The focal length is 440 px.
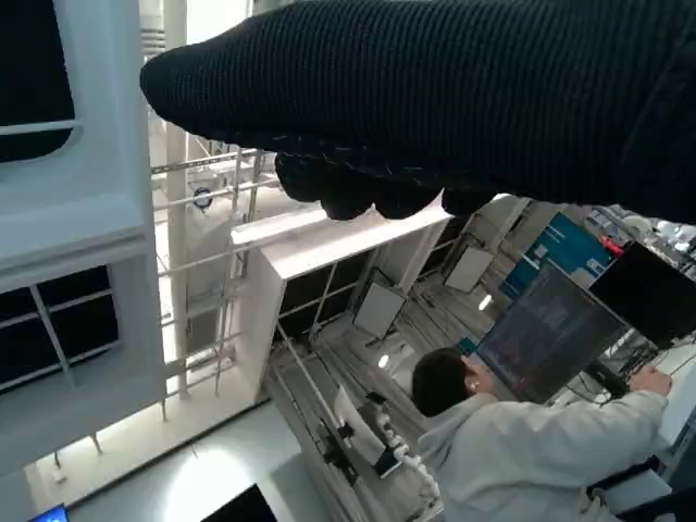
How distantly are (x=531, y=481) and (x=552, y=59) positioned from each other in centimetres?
99.5

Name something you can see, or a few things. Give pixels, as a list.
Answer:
- monitor [543, 332]
- person [510, 435]

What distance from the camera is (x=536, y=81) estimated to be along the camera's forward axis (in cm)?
5.3

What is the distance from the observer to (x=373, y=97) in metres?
0.063

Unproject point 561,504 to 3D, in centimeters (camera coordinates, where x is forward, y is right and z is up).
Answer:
(86.2, 42.6, -48.5)

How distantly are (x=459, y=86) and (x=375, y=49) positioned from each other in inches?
0.52

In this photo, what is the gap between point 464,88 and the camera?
57mm

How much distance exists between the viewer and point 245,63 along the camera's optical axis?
0.072m

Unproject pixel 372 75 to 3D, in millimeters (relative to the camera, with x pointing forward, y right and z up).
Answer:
(62, 4, 26)

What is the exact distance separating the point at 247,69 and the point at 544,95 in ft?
0.152

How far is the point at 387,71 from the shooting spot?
6.1 centimetres

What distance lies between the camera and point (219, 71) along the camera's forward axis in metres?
0.076

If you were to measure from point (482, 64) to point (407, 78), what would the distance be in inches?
0.40

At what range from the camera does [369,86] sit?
0.205 ft

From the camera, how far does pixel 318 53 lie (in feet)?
0.214
